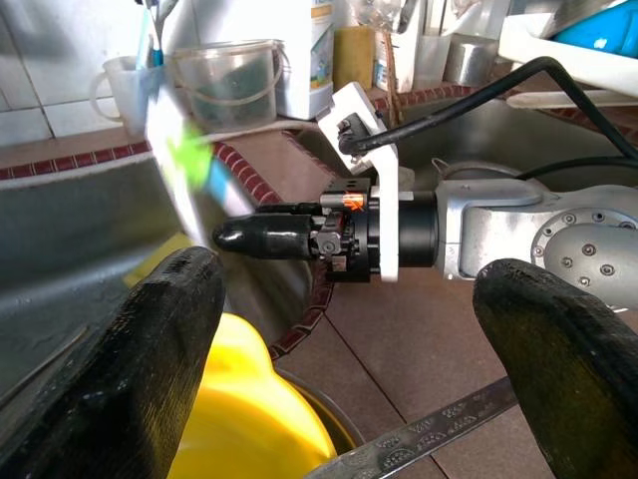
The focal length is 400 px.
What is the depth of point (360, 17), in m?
0.55
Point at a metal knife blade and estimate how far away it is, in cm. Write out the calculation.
Location: (419, 439)
Edges: (405, 426), (421, 458)
Span in pixels = √((421 - 405)² + (458 - 426)²) = 36 px
Real span ≈ 1.0 cm
Distance from the camera = focal length × real span / span in pixels = 400 × 1.0 / 36 = 11.1 cm
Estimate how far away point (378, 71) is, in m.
0.62
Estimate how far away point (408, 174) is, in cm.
65.9
